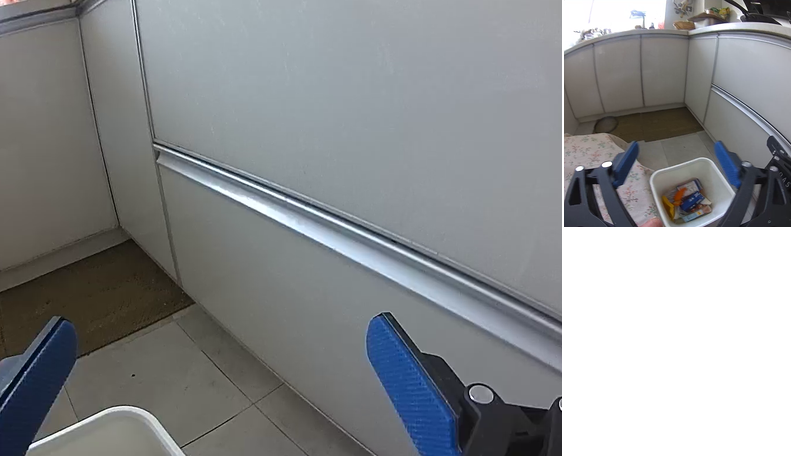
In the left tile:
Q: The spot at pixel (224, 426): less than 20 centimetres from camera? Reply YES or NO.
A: NO
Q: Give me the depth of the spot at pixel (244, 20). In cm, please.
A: 32.1 centimetres
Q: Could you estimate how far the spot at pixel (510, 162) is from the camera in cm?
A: 19.5 centimetres
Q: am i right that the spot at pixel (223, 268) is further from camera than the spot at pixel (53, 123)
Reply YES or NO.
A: NO
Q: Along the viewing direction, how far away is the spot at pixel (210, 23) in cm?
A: 36.1 centimetres
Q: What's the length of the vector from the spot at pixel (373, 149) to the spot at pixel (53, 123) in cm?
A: 82.2 centimetres
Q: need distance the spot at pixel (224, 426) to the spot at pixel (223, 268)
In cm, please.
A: 27.5 centimetres
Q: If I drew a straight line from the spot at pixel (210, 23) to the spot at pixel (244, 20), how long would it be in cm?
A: 6.4 centimetres
